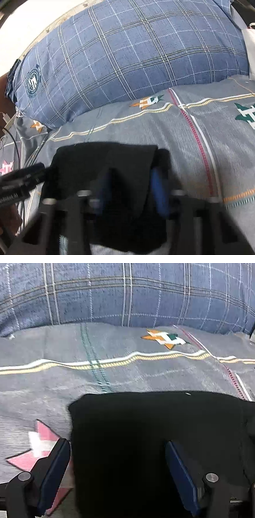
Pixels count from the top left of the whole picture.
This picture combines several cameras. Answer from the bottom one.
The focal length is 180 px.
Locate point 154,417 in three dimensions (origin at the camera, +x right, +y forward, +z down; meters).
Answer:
(0.022, 0.142, 0.022)

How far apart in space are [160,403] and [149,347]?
0.586 ft

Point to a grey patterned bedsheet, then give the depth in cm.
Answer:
(19, 391), 19.3 cm

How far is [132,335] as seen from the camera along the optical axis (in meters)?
0.339

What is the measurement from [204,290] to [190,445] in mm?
435

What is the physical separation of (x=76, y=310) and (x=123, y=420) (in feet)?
0.953

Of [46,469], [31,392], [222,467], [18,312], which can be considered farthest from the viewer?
[18,312]

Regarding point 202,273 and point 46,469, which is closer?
point 46,469

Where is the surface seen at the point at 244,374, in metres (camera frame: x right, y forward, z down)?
(0.240, 0.306, -0.035)

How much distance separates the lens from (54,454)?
0.309 ft

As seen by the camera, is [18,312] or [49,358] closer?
[49,358]

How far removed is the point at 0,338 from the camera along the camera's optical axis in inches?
11.07

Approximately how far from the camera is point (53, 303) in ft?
0.983

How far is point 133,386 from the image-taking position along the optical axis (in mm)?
228

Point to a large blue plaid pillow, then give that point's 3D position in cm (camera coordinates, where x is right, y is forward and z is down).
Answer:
(91, 271), at (-6.8, 28.9, -24.0)

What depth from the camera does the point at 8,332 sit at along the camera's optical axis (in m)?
0.295

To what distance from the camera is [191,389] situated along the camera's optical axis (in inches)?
9.68

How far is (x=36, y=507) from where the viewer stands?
56 millimetres

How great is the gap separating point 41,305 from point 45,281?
5.0 cm
